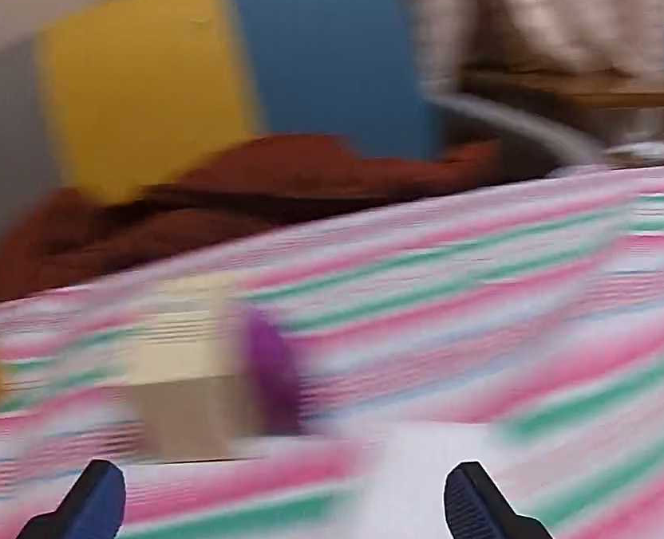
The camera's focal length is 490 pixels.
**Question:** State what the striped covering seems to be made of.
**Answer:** It seems to be made of woven fabric.

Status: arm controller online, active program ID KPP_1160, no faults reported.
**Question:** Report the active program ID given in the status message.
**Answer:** KPP_1160

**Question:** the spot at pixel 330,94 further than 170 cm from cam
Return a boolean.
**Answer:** False

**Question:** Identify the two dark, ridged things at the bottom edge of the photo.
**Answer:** The gripper's fingertips

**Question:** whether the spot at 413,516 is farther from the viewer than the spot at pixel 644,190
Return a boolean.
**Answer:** False

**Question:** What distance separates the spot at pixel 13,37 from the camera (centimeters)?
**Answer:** 91.8 cm.

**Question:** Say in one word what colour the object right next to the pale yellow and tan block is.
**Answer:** Purple

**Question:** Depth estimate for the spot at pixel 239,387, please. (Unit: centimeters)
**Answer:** 20.4 cm.

